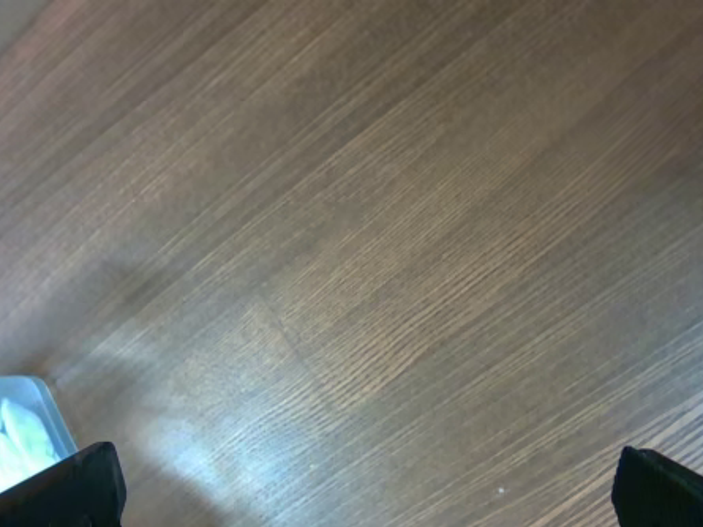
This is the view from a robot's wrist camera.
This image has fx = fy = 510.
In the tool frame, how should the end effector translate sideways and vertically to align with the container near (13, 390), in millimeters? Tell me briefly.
You'd move 259mm left and 146mm down.
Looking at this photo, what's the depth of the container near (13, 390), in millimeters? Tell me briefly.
It's roughly 356mm from the lens.
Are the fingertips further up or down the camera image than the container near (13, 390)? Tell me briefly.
In the camera image, the fingertips appear further down.
